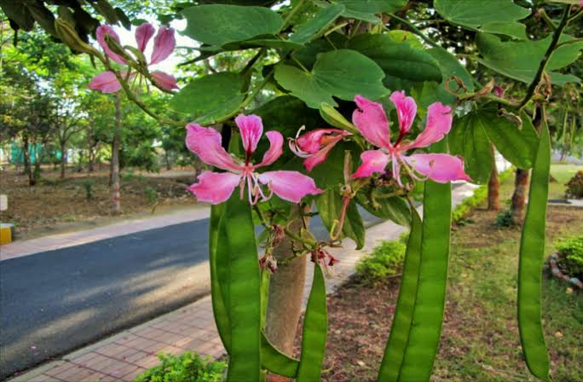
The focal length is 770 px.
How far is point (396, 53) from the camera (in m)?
0.644
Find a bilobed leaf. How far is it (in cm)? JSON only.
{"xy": [333, 78], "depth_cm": 60.4}
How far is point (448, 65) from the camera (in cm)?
66.4
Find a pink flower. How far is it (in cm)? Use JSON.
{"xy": [244, 169], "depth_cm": 54.8}
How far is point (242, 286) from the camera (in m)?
0.581
